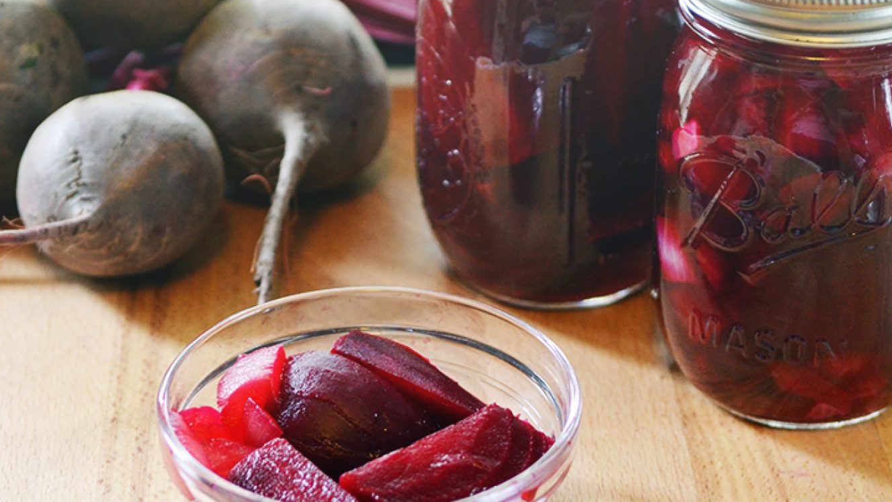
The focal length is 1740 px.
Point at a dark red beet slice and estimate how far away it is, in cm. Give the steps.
Position in the image: (344, 413)
Edge pixels: (282, 389), (425, 435)
Size in pixels = √((425 - 282)² + (435 - 389)²) = 150 px
Real size ≈ 3.8 cm
Distance = focal length · real size / size in pixels = 1740 · 3.8 / 150 = 44.1 cm
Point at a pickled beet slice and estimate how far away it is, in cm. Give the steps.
Position in the image: (409, 374)
Edge pixels: (344, 336), (474, 412)
Size in pixels = √((474 - 344)² + (412 - 336)²) = 151 px
Real size ≈ 3.9 cm
Distance = focal length · real size / size in pixels = 1740 · 3.9 / 151 = 44.9 cm
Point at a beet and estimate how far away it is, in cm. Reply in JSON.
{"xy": [287, 97], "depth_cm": 58.9}
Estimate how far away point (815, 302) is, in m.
0.451
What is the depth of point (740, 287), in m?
0.458
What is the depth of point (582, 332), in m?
0.532
